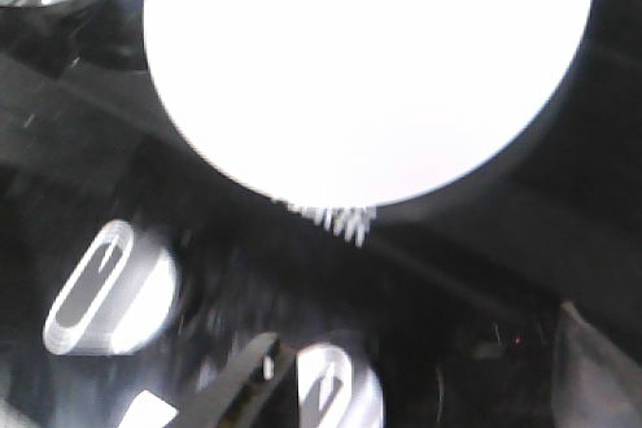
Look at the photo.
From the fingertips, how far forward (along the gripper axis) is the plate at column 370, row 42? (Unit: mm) 174 mm along the approach axis.
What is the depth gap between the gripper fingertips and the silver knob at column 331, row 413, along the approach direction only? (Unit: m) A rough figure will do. Approx. 0.07 m.
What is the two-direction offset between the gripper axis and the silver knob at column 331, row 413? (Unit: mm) You'd move 29 mm left and 65 mm down.
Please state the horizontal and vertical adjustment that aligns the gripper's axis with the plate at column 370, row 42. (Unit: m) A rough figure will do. You'd move 0.02 m left and 0.04 m up.
